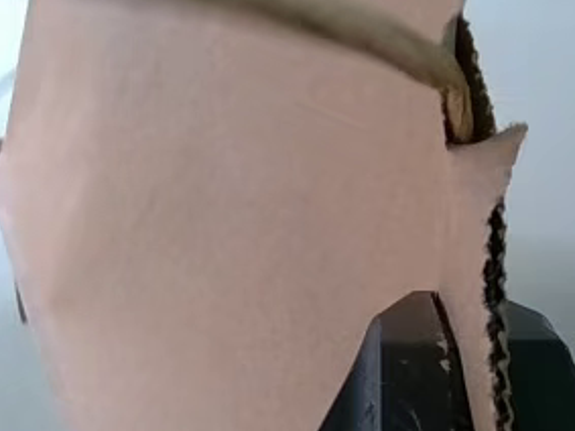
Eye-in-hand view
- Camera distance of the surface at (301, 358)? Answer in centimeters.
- 11.6 centimeters
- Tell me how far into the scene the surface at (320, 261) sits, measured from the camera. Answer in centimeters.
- 11.4 centimeters
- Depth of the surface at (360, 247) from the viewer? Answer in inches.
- 4.1 inches
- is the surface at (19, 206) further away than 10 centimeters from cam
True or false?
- true
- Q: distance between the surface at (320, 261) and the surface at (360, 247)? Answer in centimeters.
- 1.1 centimeters
